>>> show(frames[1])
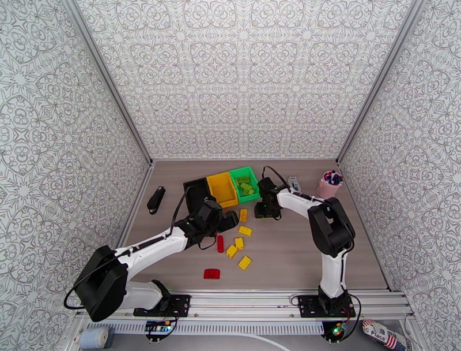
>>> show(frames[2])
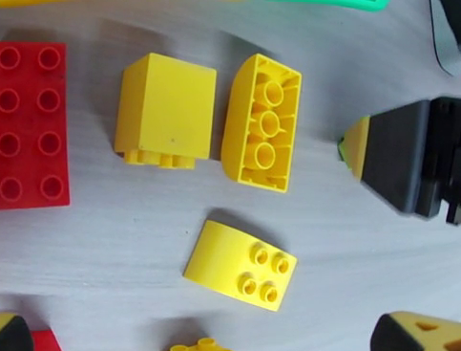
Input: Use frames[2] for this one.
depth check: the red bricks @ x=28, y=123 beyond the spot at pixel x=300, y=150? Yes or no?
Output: no
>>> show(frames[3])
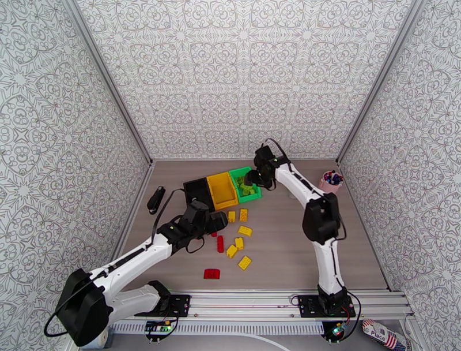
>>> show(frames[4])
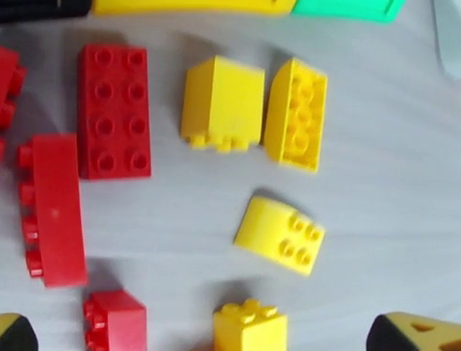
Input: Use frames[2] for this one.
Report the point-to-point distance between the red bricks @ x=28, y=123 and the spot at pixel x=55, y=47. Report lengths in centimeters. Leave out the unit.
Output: 3.2
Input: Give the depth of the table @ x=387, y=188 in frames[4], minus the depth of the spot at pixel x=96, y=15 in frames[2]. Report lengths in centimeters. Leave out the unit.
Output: 16.5
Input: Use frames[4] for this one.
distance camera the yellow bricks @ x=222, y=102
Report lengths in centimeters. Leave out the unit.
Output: 20.0
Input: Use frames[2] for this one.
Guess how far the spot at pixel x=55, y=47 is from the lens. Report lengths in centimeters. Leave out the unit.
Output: 14.3
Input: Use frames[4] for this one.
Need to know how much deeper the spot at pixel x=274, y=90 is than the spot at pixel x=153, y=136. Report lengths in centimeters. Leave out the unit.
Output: 3.7
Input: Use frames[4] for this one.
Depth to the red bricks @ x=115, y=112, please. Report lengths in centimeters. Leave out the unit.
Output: 18.0
